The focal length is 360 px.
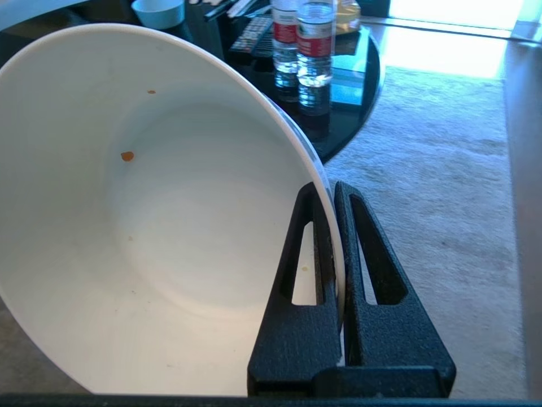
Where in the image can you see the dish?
[125,226]

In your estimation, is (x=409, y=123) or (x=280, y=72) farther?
(x=409, y=123)

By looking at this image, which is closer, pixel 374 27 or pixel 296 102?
pixel 296 102

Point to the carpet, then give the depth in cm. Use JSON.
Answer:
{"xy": [436, 187], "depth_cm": 107.4}

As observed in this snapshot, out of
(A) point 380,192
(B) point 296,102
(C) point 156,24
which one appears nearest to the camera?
(B) point 296,102

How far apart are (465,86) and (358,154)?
2.045ft

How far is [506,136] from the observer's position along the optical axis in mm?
1197

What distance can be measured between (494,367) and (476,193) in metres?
0.517

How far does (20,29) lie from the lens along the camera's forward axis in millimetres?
942

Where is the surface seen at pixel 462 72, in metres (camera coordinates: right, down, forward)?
(0.819, -0.562, 1.484)

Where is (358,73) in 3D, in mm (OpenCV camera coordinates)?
(174, -258, 712)

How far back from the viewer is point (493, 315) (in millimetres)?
801

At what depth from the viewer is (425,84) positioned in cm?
144.3

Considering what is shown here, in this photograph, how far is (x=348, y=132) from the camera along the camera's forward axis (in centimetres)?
59.4

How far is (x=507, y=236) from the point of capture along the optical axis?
37.01 inches

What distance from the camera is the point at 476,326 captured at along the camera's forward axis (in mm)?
787

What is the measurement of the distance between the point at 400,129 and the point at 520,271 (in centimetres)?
61.7

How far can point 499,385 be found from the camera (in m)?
0.706

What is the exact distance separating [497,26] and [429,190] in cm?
122.8
